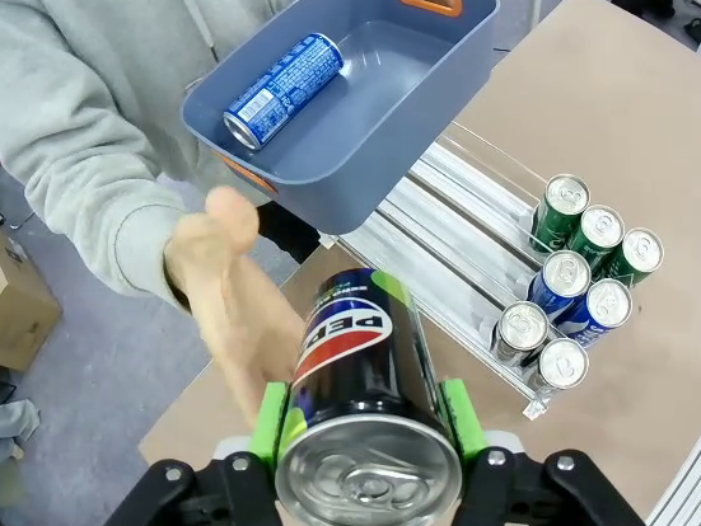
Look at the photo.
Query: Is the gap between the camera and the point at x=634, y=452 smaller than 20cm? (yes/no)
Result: no
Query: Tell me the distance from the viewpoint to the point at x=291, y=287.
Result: about 64.5cm
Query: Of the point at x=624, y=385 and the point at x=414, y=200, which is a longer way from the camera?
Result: the point at x=414, y=200
